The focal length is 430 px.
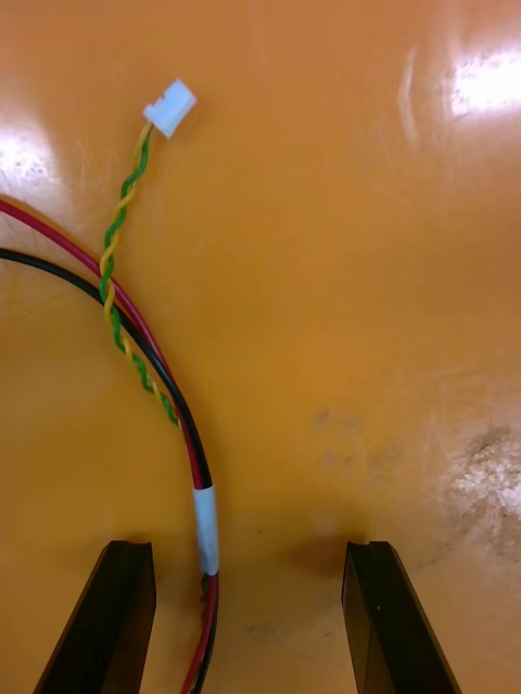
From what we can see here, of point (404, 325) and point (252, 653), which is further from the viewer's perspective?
point (252, 653)

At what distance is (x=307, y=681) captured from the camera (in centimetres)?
11.8

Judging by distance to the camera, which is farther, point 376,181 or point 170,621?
point 170,621

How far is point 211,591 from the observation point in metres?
0.10

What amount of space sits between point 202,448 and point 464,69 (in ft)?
0.29

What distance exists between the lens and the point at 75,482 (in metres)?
0.10

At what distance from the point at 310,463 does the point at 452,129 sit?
74 mm

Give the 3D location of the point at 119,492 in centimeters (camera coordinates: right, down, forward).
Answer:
(-3.1, 3.4, 9.9)

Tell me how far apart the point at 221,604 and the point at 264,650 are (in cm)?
2.0

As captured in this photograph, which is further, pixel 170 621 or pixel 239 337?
pixel 170 621

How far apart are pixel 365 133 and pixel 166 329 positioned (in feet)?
0.17

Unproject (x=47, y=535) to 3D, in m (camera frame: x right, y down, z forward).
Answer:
(-0.049, 0.046, 0.102)

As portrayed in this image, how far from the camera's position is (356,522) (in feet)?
0.34

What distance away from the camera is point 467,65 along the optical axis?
76mm

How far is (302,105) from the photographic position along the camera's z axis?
0.252 ft

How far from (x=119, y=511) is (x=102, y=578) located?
0.01 meters

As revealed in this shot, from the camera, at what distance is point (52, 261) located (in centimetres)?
8.4

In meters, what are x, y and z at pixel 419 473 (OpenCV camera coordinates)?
(0.039, 0.030, 0.100)

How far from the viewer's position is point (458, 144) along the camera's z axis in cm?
7.9

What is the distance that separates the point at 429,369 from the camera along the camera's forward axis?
9.2cm
